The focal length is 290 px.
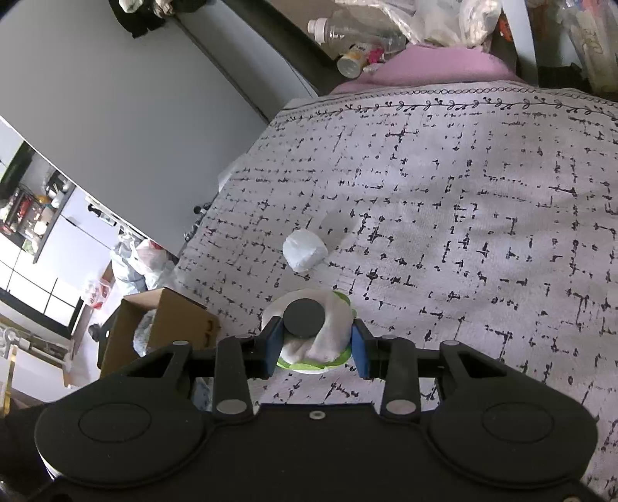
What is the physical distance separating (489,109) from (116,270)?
5.838 ft

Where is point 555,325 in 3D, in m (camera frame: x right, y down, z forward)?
(0.174, 0.052, 0.152)

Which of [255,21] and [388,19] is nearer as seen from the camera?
[388,19]

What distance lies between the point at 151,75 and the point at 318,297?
4.797ft

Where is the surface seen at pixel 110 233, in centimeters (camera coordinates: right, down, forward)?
(-176.3, -18.3, 200.0)

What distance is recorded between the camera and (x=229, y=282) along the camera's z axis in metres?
0.393

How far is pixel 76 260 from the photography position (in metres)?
1.816

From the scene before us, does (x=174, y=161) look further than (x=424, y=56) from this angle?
Yes

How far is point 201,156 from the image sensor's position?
1.342 meters

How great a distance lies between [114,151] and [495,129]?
1385 millimetres

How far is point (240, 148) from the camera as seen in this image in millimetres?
1486

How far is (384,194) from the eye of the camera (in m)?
0.317

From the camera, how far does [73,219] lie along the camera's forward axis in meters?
1.723

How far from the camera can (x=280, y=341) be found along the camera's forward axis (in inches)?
4.90

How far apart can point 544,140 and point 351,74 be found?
508mm

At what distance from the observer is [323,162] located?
0.400 metres

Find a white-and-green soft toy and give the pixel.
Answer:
(320, 340)

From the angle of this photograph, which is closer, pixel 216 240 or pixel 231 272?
pixel 231 272
